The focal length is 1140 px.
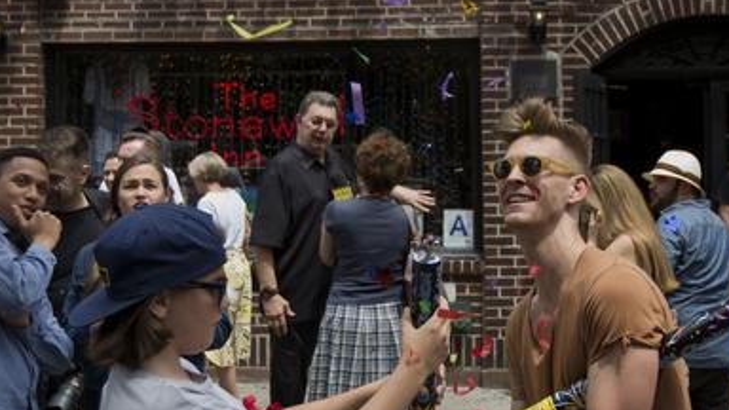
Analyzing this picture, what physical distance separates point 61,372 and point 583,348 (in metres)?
2.32

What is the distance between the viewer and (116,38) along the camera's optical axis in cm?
922

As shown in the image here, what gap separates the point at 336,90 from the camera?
9.18m

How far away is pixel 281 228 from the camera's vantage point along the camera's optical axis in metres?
6.15

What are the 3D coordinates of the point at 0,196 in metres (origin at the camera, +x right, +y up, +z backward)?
(-1.23, 0.03, -3.95)

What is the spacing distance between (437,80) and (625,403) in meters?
6.95

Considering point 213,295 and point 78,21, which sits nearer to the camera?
point 213,295

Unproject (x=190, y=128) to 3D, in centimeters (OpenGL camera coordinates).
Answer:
(-140, 62, -934)

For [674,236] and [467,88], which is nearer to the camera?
[674,236]

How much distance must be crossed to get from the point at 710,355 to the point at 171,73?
18.4 feet

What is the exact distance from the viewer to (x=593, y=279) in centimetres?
250

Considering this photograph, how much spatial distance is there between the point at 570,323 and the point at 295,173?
380cm

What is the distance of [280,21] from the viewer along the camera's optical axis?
9069 mm

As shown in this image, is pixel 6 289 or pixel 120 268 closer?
pixel 120 268

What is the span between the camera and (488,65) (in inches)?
349

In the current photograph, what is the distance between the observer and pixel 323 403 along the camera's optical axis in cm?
264

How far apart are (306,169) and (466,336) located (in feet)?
10.2

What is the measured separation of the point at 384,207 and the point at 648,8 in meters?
4.02

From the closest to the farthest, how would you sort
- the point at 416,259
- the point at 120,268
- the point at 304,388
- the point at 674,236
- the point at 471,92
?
the point at 120,268 < the point at 416,259 < the point at 674,236 < the point at 304,388 < the point at 471,92

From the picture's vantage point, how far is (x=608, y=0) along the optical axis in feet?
28.9

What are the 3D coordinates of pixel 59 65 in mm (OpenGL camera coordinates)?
(-2462, 1130, -9416)

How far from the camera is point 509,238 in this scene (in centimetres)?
889

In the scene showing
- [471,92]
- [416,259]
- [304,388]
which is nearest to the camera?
[416,259]
